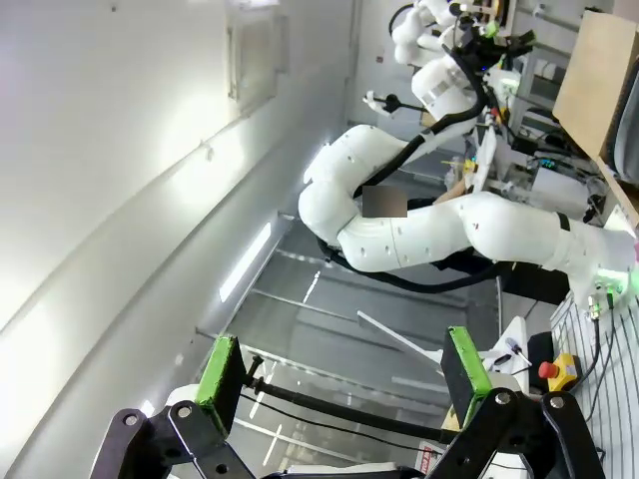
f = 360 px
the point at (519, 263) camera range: 6.4 feet
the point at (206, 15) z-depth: 6.3 feet
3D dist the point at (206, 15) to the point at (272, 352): 9.2 feet
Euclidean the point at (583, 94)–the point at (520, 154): 6.1 feet
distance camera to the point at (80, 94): 4.4 feet
